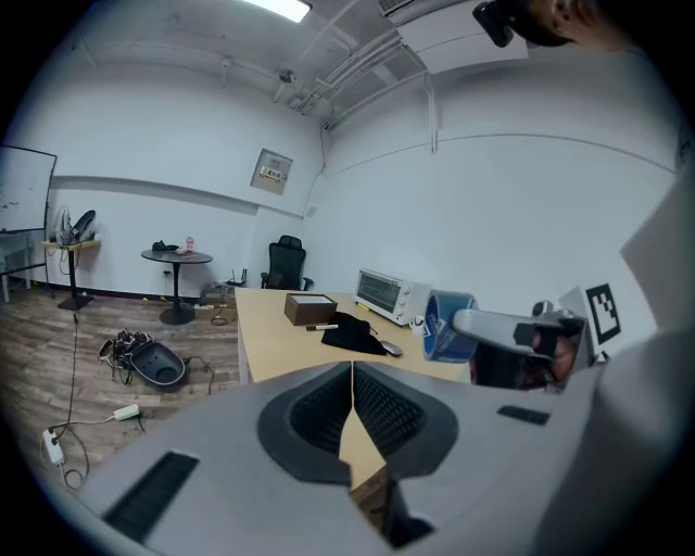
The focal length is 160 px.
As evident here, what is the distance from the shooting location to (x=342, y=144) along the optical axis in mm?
1925

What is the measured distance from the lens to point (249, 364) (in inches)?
14.15

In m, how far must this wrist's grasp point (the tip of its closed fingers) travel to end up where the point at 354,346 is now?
0.492

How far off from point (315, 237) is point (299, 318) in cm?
174.8

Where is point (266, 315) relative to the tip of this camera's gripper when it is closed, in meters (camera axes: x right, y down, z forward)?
(-0.353, 0.105, 0.530)

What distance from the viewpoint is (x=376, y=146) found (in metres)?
1.450

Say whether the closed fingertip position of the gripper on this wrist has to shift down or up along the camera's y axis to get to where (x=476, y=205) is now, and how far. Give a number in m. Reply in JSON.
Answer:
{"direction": "up", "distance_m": 0.496}

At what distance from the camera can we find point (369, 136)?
1.536m

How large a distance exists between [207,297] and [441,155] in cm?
274.1

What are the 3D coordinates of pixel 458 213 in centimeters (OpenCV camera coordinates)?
(70.1, -41.2, 88.4)

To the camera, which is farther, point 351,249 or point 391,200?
point 351,249

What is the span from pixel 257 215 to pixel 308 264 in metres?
0.975

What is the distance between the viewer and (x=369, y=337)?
636 millimetres

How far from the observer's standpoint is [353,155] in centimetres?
172.7

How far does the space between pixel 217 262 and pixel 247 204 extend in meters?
0.857

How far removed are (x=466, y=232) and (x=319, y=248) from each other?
164.7 cm

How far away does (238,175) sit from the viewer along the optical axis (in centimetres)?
162.8

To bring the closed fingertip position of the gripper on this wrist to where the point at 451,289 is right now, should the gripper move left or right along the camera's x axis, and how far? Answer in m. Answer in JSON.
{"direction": "right", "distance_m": 0.622}

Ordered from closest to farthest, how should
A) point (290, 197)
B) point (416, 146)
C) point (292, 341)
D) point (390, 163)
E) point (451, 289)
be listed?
1. point (292, 341)
2. point (451, 289)
3. point (416, 146)
4. point (390, 163)
5. point (290, 197)

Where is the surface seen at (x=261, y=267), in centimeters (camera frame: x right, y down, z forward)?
(-123.1, -14.8, 214.9)

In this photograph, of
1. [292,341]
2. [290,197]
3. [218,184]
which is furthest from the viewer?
[290,197]

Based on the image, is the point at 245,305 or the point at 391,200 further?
the point at 391,200

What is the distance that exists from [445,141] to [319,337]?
155.6 centimetres

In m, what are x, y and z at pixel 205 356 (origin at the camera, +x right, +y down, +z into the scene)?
(-1.216, 0.673, 1.052)

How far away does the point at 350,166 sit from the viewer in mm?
1751

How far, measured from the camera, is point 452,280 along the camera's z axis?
905 millimetres

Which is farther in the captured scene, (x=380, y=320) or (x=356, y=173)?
(x=356, y=173)
